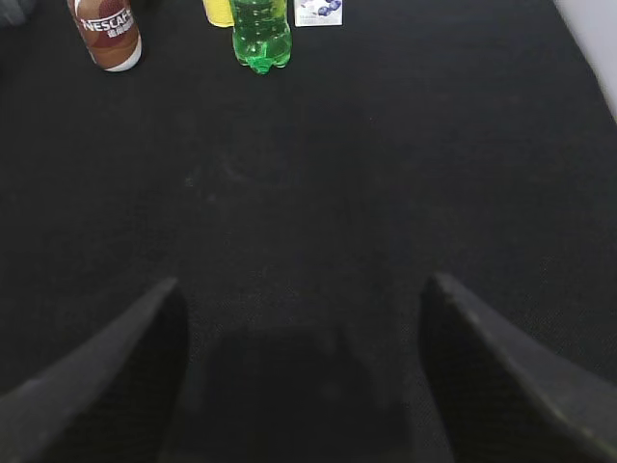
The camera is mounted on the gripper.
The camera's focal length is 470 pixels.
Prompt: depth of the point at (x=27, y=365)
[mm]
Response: 277

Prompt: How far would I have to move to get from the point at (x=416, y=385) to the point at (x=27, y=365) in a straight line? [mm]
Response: 225

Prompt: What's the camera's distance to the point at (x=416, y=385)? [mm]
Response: 269

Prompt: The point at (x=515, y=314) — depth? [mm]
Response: 293

